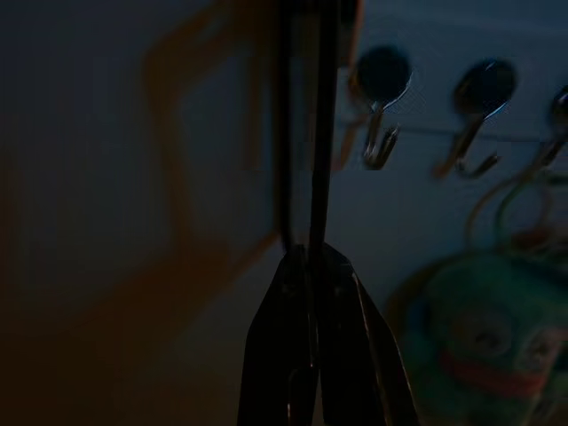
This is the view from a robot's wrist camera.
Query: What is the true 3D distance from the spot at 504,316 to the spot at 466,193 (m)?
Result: approx. 0.056 m
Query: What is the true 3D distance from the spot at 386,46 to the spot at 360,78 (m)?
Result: approx. 0.013 m
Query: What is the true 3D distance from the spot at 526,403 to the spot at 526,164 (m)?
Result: approx. 0.111 m
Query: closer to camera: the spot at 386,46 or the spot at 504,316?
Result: the spot at 386,46
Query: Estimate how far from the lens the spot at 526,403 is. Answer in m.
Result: approx. 0.164 m
